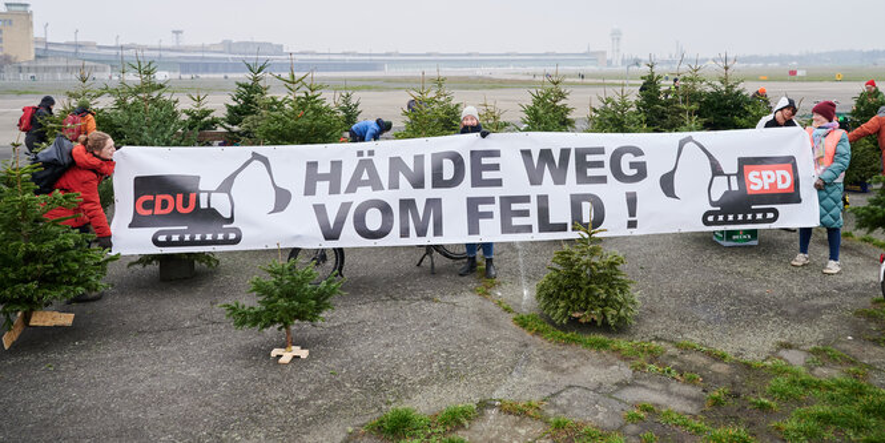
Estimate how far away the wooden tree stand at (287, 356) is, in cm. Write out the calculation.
Edge pixels: (271, 357), (309, 352)
True span ~ 34.3 cm
Span in pixels = sqrt((309 - 271)**2 + (357 - 352)**2) = 38 px
Focal length ~ 690 px
Depth = focal length * true span / span in pixels = 690 * 34.3 / 38 = 622.8 cm
